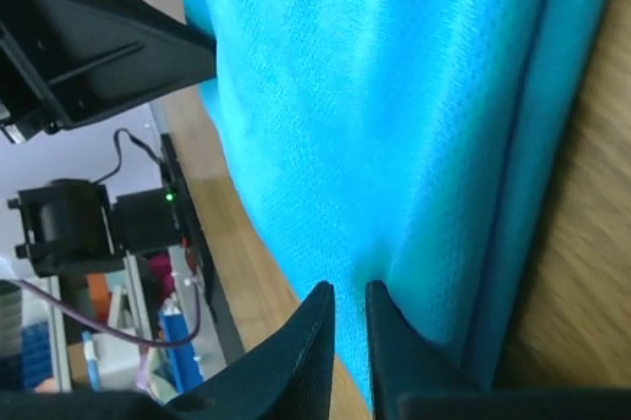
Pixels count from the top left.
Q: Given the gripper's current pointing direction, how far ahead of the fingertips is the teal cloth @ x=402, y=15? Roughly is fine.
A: Roughly 10 millimeters.
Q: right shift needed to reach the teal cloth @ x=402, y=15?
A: Yes
